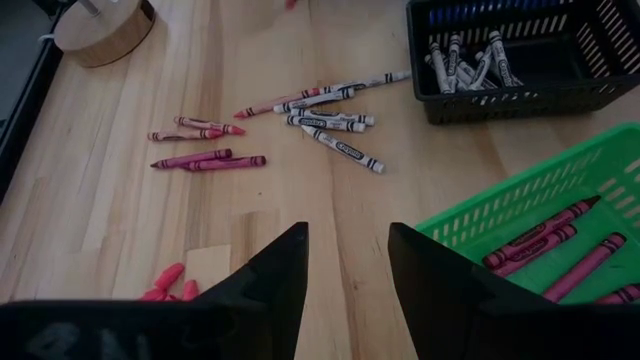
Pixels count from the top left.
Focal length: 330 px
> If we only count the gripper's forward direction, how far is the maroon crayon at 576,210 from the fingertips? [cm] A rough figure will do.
10 cm
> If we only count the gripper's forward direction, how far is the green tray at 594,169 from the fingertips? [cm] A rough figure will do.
11 cm
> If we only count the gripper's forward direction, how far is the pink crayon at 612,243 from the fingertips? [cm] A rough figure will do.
8 cm
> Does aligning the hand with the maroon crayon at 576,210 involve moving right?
yes
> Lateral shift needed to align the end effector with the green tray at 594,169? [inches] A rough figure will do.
7 in right
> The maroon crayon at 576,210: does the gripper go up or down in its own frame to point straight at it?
down
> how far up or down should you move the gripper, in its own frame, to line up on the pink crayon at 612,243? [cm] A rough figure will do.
5 cm down
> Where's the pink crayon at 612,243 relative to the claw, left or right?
right
